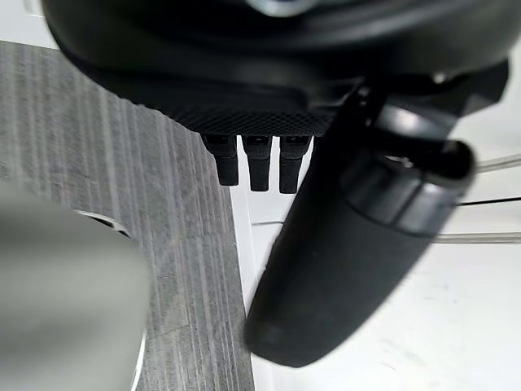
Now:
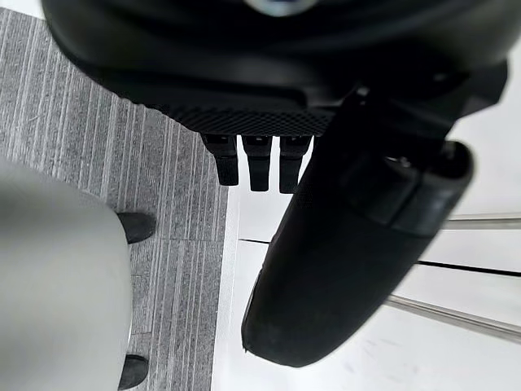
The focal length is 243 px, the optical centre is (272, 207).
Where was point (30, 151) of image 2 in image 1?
[34, 180]
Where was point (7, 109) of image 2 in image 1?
[1, 142]
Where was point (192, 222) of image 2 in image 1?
[203, 218]
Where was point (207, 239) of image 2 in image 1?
[220, 231]
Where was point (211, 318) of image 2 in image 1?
[238, 300]
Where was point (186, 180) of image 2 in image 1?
[188, 179]
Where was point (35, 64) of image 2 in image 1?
[18, 91]
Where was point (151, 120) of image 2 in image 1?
[144, 128]
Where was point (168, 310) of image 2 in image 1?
[199, 302]
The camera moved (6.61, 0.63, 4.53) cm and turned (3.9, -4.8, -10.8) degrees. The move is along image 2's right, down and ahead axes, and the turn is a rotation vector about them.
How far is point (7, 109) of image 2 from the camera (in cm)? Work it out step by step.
Match in image 1: (1, 142)
Lens distortion: too large to triangulate
Estimated depth ~ 46.7 cm
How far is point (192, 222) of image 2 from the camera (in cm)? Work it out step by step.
Match in image 1: (203, 218)
Lens distortion: small
With the camera's turn undone = (203, 218) rotated by (-3.9, 4.8, 10.8) degrees = (222, 223)
Parallax in x = 222 - 192 = 30 px
Pixels from centre = 222 - 272 = -50 px
Depth = (focal length * move right - pixels from centre * move ahead) / parallax = (243 * 6.61 - (-50) * 4.53) / 30 = (1606.23 - (-226.5)) / 30 = 1832.73 / 30 = 61.1 cm
